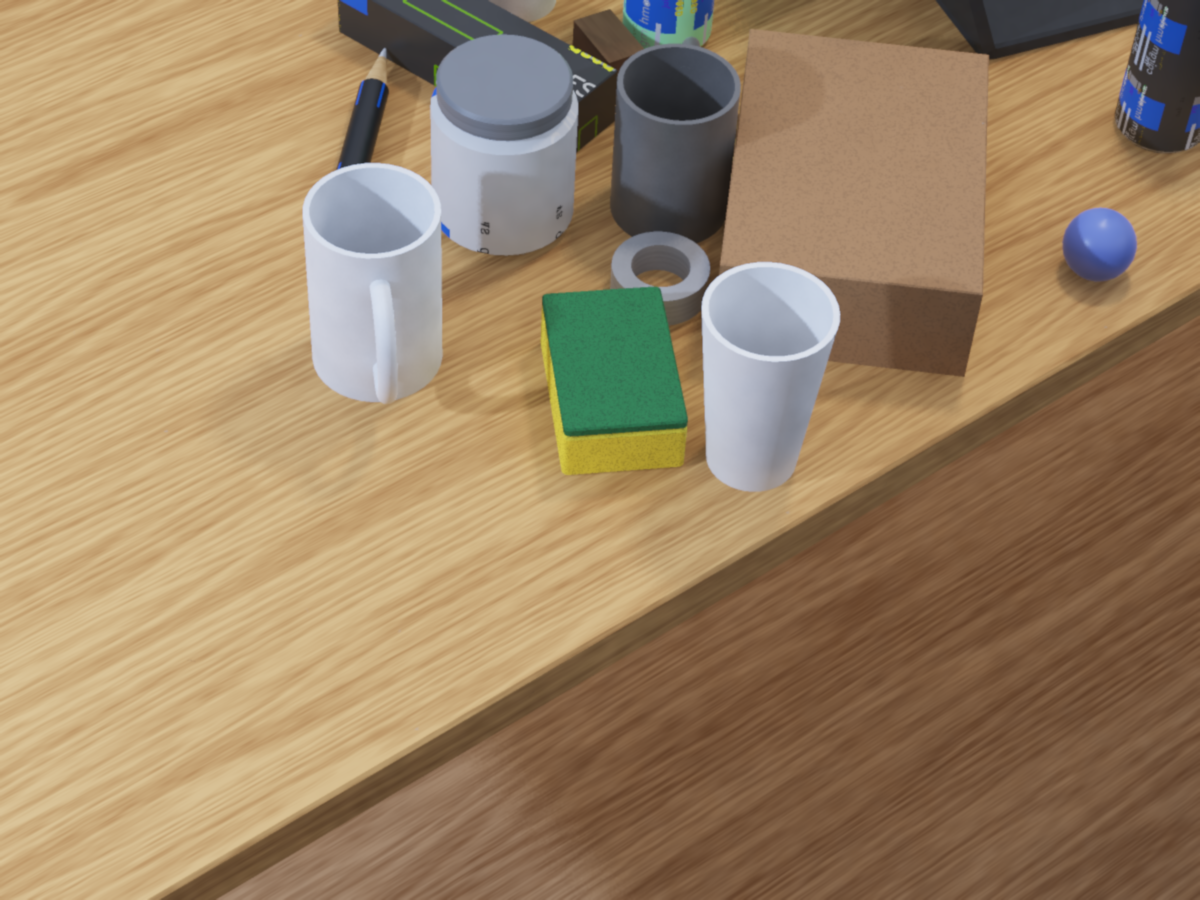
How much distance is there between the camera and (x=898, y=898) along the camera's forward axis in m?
1.86

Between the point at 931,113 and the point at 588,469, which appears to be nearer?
the point at 588,469

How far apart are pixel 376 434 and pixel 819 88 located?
12.43 inches

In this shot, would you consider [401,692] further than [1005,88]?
No

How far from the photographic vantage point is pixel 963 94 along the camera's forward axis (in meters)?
1.35

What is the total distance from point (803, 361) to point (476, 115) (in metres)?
0.23

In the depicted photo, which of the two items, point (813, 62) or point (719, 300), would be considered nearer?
point (719, 300)

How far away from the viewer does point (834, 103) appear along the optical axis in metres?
1.34

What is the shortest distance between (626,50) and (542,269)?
16.7 cm

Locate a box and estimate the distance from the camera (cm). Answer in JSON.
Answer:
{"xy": [867, 189], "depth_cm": 129.4}

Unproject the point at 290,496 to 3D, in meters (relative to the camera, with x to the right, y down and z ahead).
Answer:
(-0.154, 0.023, 1.222)

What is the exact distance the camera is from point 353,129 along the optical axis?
1.38 m

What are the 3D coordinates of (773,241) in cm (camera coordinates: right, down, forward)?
(8.9, -10.7, 126.5)

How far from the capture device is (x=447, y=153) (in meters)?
1.29

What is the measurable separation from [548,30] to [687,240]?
211 mm

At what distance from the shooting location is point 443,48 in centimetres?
140.2

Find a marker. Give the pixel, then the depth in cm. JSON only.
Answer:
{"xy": [366, 116], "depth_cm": 138.3}

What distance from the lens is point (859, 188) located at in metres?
1.29

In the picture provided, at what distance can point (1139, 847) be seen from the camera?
1902 millimetres
